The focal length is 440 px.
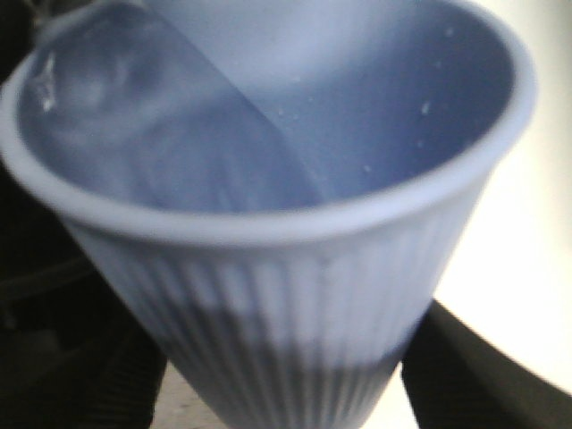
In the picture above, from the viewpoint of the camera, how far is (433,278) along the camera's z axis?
0.077 metres

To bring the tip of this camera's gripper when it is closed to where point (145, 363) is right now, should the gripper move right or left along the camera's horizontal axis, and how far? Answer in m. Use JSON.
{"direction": "left", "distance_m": 0.027}

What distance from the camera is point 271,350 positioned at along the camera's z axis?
71 mm

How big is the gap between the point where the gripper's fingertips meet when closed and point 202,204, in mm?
40

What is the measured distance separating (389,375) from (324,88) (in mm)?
73

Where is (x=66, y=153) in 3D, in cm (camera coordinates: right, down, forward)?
(-4.2, -1.0, 8.3)

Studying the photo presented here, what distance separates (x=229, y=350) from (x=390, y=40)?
0.076 meters

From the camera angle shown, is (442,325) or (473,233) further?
(473,233)

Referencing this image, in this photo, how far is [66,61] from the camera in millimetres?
86

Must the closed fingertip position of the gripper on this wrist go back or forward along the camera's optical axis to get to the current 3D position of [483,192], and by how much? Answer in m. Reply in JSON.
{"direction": "forward", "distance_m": 0.215}

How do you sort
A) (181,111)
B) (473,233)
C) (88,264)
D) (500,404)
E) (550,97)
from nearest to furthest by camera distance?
(500,404) < (181,111) < (88,264) < (550,97) < (473,233)

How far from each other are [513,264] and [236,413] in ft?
0.994

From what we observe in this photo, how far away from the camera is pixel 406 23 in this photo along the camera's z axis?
0.097 m

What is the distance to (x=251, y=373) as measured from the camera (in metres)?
0.077

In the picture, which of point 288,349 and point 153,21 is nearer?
point 288,349

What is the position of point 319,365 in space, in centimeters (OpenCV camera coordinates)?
(0.5, 2.8, 7.7)

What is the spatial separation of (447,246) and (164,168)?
0.225 ft

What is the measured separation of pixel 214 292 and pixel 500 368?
0.051 metres

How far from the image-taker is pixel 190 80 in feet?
0.359

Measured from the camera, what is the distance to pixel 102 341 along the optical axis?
0.086m

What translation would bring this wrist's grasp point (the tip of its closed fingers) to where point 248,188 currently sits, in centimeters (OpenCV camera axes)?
(-1.2, -3.7, 0.8)

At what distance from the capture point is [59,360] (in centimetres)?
20.4

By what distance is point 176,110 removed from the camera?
108 mm

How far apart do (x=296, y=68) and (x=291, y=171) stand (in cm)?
2.9

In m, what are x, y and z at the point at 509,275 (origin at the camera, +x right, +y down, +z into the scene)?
(0.170, 0.054, 0.340)

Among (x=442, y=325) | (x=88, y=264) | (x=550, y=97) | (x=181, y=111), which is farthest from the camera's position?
(x=550, y=97)

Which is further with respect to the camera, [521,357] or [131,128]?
[521,357]
